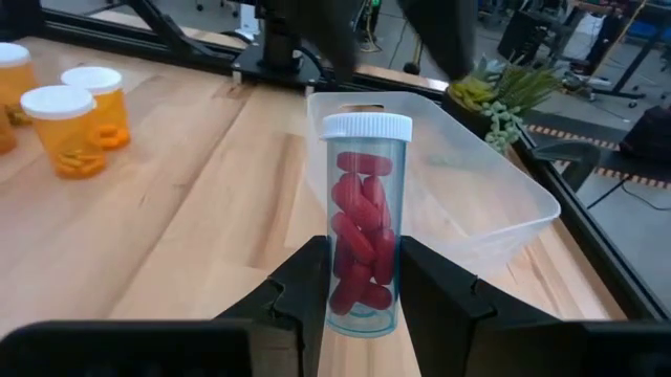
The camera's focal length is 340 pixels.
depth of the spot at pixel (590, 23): 393 centimetres
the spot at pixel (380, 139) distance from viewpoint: 10 centimetres
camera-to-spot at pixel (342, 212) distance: 10 centimetres
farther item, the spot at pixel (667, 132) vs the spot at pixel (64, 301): The spot at pixel (667, 132)
